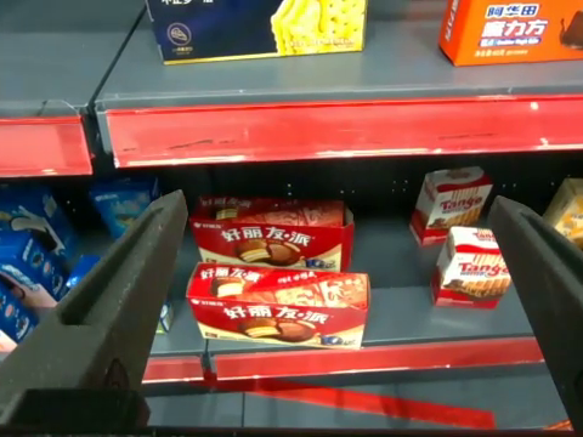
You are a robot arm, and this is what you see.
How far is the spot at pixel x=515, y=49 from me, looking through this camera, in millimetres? 289 mm
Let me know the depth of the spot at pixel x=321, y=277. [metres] 0.524 m
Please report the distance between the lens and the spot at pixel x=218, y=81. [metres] 0.286 m
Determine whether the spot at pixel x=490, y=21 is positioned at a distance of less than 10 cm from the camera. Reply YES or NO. NO
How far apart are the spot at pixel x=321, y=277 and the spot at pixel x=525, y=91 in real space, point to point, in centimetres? 32.8 cm
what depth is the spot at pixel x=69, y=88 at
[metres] 0.288 m
